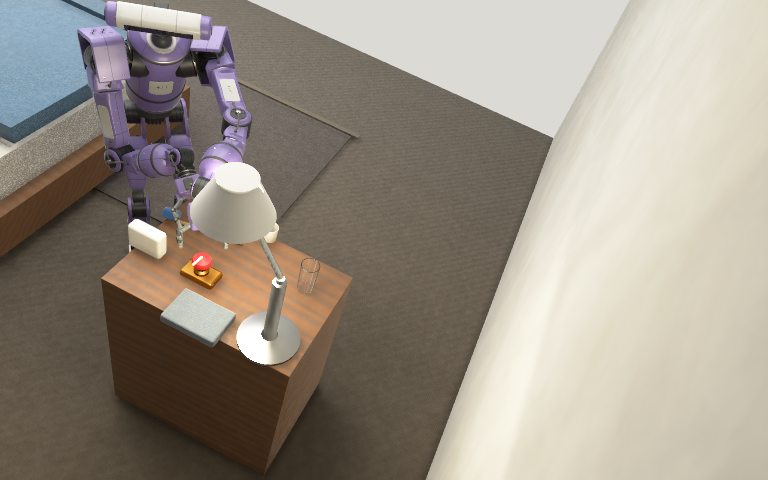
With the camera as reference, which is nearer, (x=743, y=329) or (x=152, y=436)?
(x=743, y=329)

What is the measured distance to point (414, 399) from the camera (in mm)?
2926

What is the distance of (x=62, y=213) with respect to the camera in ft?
10.39

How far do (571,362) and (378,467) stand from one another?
1.60 m

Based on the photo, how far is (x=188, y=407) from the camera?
237.8cm

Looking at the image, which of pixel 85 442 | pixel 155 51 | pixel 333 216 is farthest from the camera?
pixel 333 216

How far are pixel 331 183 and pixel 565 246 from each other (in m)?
2.09

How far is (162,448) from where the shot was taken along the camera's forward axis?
247.7cm

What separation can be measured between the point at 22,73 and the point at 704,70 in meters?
2.92

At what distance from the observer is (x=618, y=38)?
141.36 inches

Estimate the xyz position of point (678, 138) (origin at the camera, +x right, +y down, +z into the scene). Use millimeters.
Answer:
(630, -217, 1304)

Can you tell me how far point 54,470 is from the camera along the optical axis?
7.617ft

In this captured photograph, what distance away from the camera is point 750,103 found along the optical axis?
98.6 cm

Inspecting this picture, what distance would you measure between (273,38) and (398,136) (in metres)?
1.41

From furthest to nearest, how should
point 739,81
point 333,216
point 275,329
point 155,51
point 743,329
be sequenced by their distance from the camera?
point 333,216 → point 155,51 → point 275,329 → point 739,81 → point 743,329

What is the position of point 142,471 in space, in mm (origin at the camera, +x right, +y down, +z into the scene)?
(-949, 910, 2398)

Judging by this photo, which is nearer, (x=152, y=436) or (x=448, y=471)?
(x=448, y=471)

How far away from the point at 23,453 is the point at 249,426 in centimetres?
88.9

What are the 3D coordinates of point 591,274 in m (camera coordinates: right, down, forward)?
(0.506, 0.084, 1.486)

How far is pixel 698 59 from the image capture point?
146.2 centimetres

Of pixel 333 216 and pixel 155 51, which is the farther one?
pixel 333 216

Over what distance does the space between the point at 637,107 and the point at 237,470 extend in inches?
80.06

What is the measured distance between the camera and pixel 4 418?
2406mm
